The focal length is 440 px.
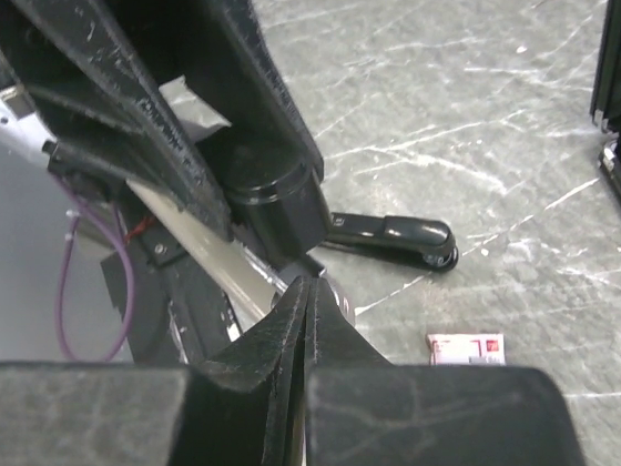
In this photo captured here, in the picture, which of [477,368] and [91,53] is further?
[91,53]

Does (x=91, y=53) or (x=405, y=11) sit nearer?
(x=91, y=53)

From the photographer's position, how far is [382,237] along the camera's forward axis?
405 millimetres

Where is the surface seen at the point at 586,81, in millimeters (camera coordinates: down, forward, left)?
(-167, 466, -305)

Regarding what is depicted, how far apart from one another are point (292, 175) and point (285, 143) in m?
0.01

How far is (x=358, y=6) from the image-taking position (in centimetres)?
58.9

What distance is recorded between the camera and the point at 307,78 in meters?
0.56

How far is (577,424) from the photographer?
354mm

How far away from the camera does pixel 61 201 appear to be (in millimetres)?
581

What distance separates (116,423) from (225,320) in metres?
0.45

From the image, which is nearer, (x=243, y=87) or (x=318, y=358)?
(x=318, y=358)

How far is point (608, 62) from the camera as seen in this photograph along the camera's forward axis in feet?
1.17

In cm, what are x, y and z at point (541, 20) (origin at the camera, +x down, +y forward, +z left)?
(-25.6, 50.9, -27.8)

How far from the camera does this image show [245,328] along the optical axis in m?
0.46

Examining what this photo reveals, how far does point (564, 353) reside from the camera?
375 mm

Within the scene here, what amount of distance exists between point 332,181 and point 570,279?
261 mm

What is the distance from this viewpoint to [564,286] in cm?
39.5

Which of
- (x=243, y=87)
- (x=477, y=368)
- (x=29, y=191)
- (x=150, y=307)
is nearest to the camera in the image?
(x=477, y=368)

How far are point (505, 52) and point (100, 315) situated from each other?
0.56 meters

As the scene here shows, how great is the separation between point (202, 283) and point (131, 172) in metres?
0.35

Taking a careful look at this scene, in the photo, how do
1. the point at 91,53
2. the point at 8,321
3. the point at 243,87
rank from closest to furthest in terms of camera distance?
the point at 91,53 < the point at 243,87 < the point at 8,321

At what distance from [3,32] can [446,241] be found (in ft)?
1.09

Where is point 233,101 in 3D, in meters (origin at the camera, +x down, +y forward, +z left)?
(-0.045, 0.149, 0.026)
